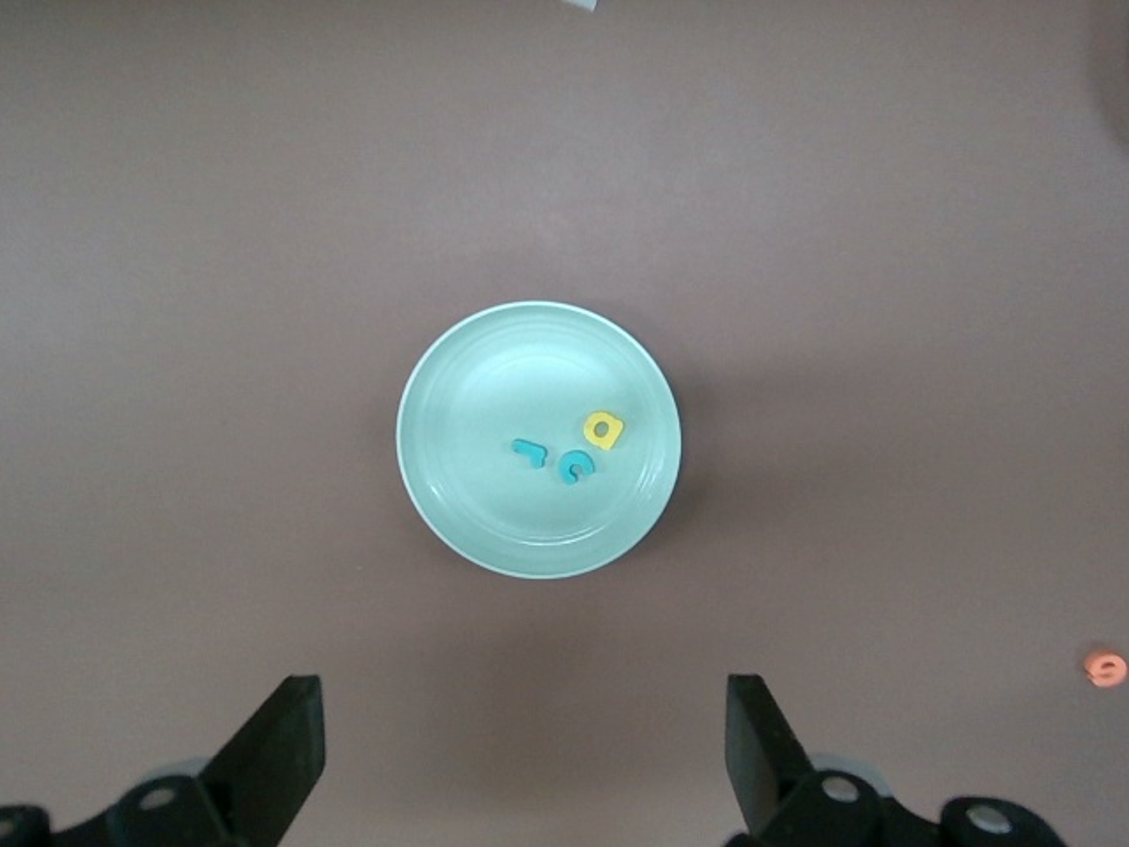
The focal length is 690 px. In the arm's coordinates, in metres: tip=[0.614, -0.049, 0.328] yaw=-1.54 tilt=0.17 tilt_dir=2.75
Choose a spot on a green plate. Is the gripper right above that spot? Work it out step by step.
Green plate: pixel (535, 498)
Spot straight below the gripper: (587, 408)
Gap right in the image ≈ -0.038 m
Gap up in the image ≈ -0.067 m
Image right, in the arm's axes = (cos(yaw), sin(yaw)) = (cos(-1.54), sin(-1.54)) = (0.031, -1.000)
Image up, in the arm's axes = (-sin(yaw), cos(yaw)) = (1.000, 0.031)
Move = gap right * image right + gap up * image up = -0.038 * (0.031, -1.000) + (-0.067) * (1.000, 0.031) = (-0.068, 0.036) m
Goal = tip + move = (0.614, -0.049) + (-0.068, 0.036) = (0.546, -0.013) m
Distance to move = sqrt((-0.068)^2 + 0.036^2) = 0.077 m
Lined up (within 0.02 m)? 0.077 >= 0.02, so no
